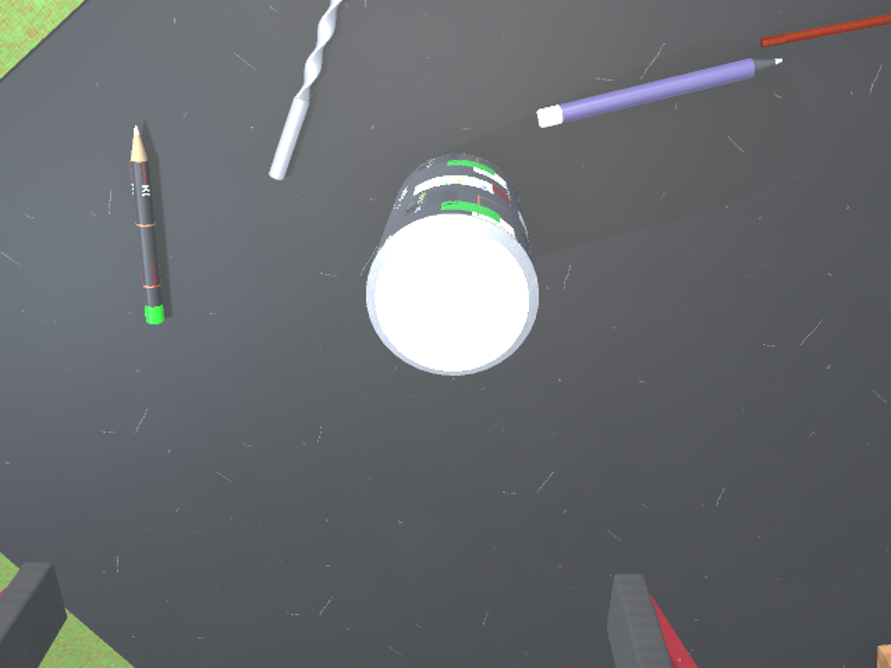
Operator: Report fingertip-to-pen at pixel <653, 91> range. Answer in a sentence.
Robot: The pen at pixel <653, 91> sits 11.7 inches from the gripper's fingertips.
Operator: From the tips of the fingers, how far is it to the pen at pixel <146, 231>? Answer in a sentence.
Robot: The Euclidean distance from the gripper fingertips to the pen at pixel <146, 231> is 11.9 inches.
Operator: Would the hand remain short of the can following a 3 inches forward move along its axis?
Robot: yes
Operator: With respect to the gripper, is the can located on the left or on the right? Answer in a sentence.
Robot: In the photo, the can is found to the right of the gripper.
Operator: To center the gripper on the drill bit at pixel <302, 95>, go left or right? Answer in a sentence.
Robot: Aligning the TCP with the drill bit at pixel <302, 95> requires a shift to the left.
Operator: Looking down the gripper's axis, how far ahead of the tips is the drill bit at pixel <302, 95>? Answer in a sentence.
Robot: Measured along the approach axis, the fingertips are short of the drill bit at pixel <302, 95> by 10.7 inches.
